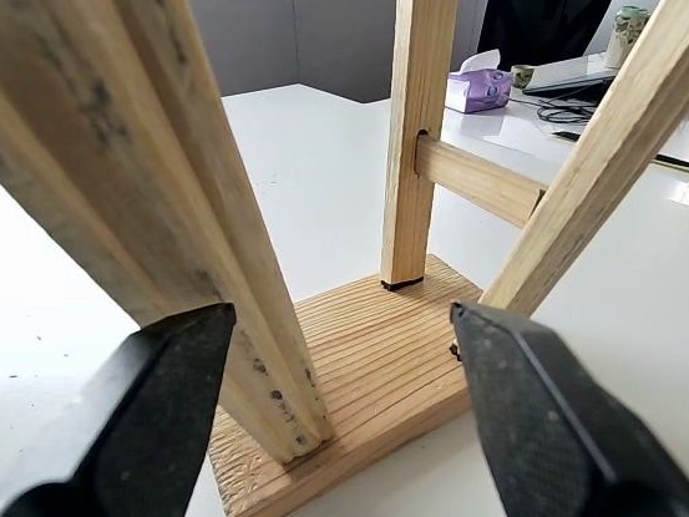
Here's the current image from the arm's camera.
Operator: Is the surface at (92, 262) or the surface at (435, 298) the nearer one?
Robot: The surface at (92, 262)
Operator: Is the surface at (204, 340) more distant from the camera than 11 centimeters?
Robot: No
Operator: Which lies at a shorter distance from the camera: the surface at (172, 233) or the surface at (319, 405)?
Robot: The surface at (172, 233)
